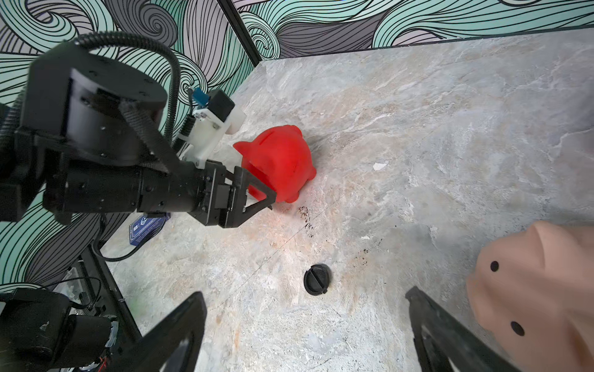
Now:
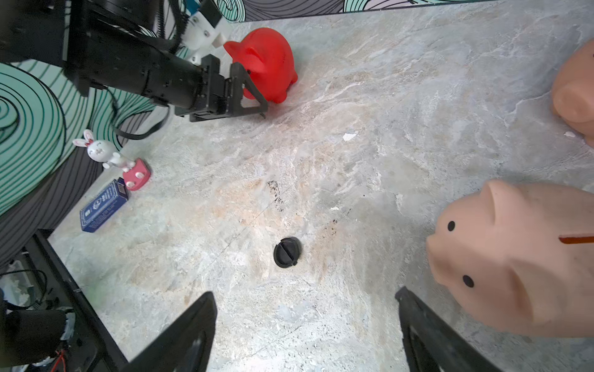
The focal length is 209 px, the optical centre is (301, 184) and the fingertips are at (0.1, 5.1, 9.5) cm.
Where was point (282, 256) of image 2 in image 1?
[312, 283]
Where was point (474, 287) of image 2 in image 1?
[525, 336]
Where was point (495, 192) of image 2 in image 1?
[543, 236]
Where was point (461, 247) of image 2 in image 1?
[507, 290]
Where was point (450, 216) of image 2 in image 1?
[493, 255]
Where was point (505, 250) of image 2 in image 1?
[560, 300]
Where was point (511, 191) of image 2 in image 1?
[562, 236]
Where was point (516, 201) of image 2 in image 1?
[568, 247]
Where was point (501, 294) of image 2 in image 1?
[558, 347]
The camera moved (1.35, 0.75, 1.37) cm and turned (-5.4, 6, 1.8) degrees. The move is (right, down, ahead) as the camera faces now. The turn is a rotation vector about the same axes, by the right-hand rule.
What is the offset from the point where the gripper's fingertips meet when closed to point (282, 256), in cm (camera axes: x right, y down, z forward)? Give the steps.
Match in image 1: (312, 283)
Lens distortion: small
With the camera's turn undone = (312, 283) rotated by (5.4, -6, -1.8) degrees = (293, 260)
Shift in x = 293 - 282 = 11 px
Pixels from centre = 293 - 301 = -8 px
Depth = (focal length × move right - pixels from centre × move ahead) / shift = (209 × 1.35 - (-8) × 1.37) / 11 = (282.15 - (-10.96)) / 11 = 293.11 / 11 = 26.6 cm
Right of the camera ≈ -2.5 cm
Down from the camera ≈ 8.6 cm
From the fingertips = (right, down, depth) - fingertips = (-2.5, 8.6, 26.6) - (0.1, 5.1, 9.5) = (-2.6, 3.5, 17.1) cm
Between the fingers? no
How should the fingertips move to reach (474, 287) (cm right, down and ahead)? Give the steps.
Match in image 1: (525, 336)
Lens distortion: small
With the camera's turn undone = (525, 336) rotated by (5.4, -6, -1.8) degrees = (476, 290)
Shift in y = 290 - 287 = 3 px, too small to triangulate
Depth ≈ 14.4 cm
Right of the camera ≈ 11.9 cm
Down from the camera ≈ 6.7 cm
From the fingertips = (right, down, depth) - fingertips = (11.9, 6.7, 14.4) - (0.1, 5.1, 9.5) = (11.8, 1.6, 4.9) cm
Between the fingers? no
